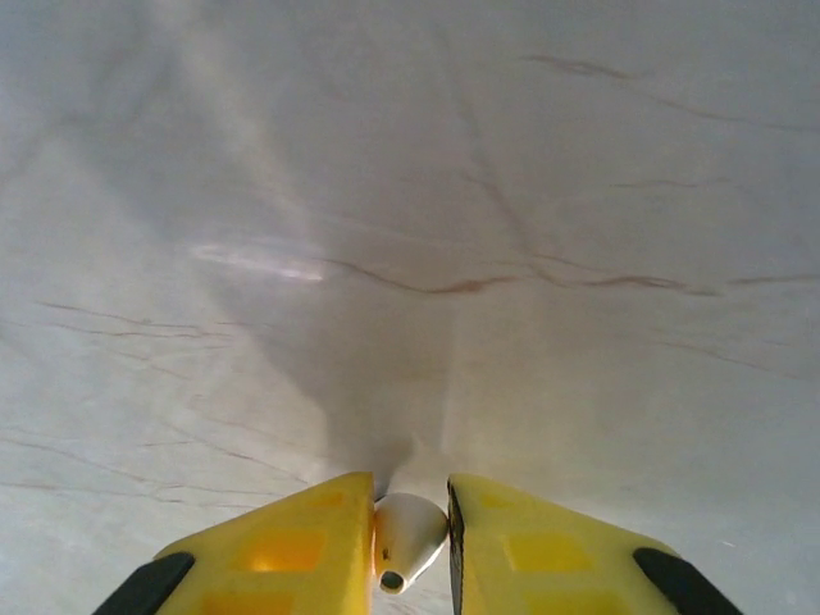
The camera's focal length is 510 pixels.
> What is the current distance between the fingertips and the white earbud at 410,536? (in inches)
0.3 in.
